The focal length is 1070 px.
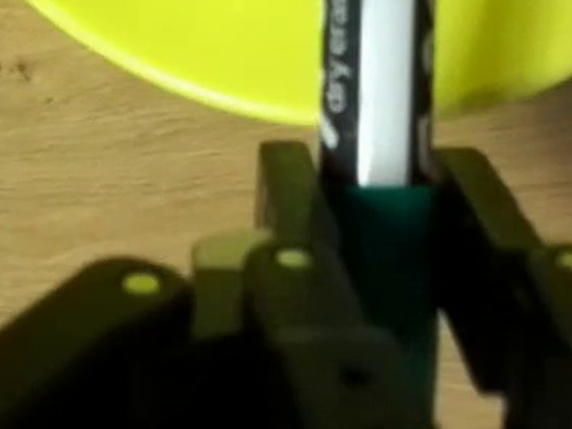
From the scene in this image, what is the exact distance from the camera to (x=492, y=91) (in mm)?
200

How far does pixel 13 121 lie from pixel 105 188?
0.130 feet

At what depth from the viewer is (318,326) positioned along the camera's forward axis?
11.2 cm

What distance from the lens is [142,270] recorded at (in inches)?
4.80

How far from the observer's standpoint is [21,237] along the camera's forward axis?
1.330 feet

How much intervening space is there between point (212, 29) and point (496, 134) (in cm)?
10.8

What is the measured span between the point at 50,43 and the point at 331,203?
200mm

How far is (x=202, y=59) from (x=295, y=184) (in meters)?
0.07

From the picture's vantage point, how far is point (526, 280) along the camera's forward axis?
0.436 feet

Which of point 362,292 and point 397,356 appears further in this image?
point 362,292

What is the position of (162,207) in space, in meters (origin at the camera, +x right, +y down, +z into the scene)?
(-0.043, -0.002, 0.366)

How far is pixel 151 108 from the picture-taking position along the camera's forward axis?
1.103 ft

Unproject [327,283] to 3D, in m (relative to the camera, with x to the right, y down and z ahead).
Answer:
(0.004, 0.008, 0.125)

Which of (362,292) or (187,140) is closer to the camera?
(362,292)

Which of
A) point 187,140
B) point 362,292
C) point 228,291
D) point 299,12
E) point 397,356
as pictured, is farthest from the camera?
point 187,140

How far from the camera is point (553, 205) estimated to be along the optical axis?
0.31 metres

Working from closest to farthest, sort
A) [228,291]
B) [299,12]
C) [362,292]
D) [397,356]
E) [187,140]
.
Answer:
[397,356] → [228,291] → [362,292] → [299,12] → [187,140]

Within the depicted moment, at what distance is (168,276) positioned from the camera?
123 millimetres

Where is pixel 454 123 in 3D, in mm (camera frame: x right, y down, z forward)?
(46, -26, 303)

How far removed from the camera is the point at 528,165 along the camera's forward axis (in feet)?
0.99

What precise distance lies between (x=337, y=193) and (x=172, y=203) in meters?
0.21

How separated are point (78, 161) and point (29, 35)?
51 millimetres
